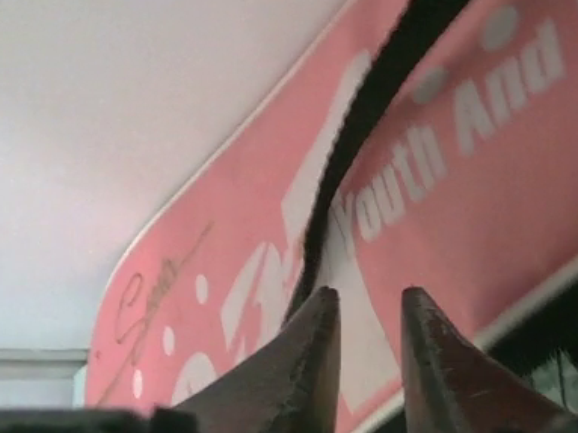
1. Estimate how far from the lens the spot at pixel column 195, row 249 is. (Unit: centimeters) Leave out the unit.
37.6
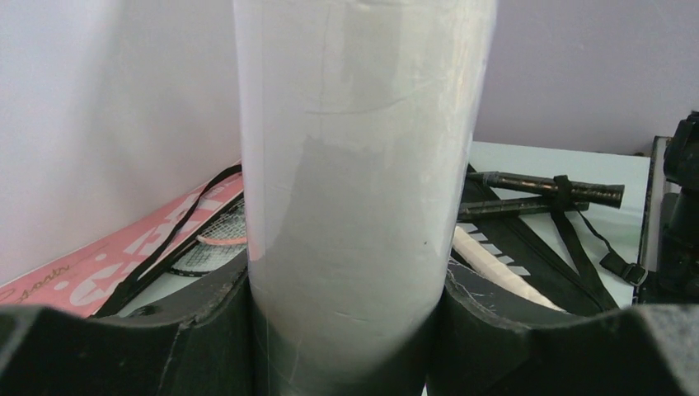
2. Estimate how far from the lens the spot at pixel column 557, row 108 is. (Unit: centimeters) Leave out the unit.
69.4
